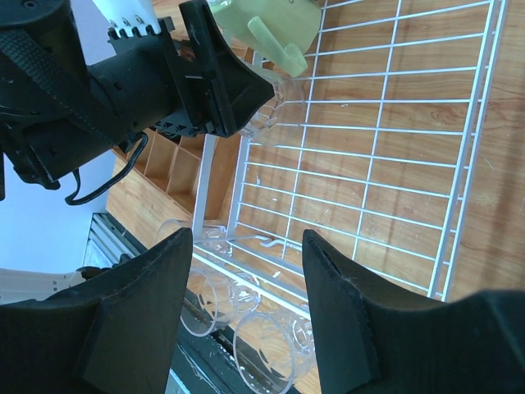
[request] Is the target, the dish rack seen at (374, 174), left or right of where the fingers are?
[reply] Hmm, right.
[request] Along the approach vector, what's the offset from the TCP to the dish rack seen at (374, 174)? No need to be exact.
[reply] Looks like 6in.
